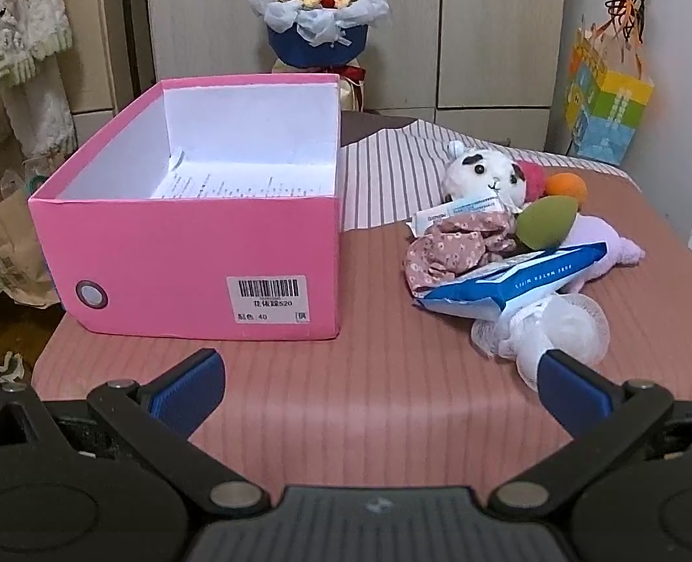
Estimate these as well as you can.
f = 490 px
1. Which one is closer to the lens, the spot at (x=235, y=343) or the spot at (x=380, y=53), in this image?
Closer: the spot at (x=235, y=343)
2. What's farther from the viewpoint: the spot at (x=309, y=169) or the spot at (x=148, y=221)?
It would be the spot at (x=309, y=169).
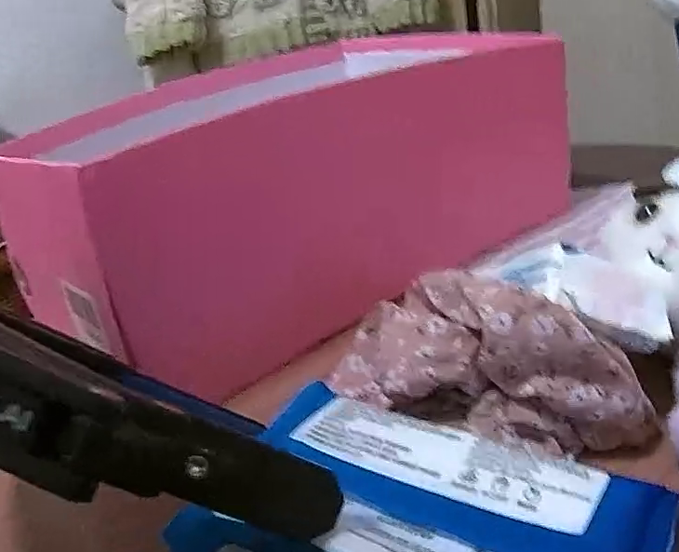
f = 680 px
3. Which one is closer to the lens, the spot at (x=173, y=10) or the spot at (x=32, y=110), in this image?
Closer: the spot at (x=173, y=10)
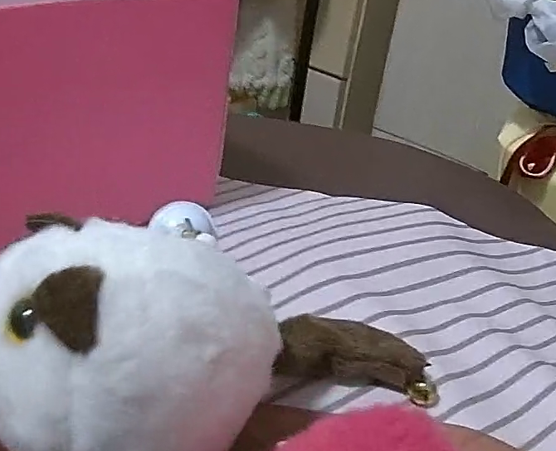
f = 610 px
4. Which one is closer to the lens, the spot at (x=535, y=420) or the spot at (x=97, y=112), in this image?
Closer: the spot at (x=535, y=420)
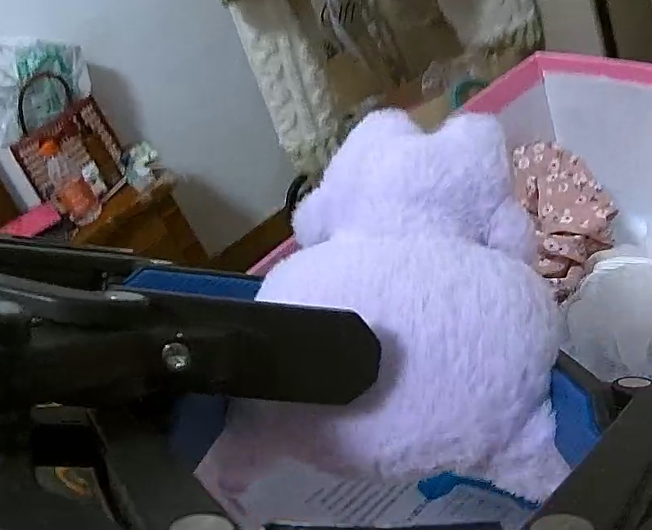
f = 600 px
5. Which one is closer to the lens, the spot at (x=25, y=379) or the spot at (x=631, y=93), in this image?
Closer: the spot at (x=25, y=379)
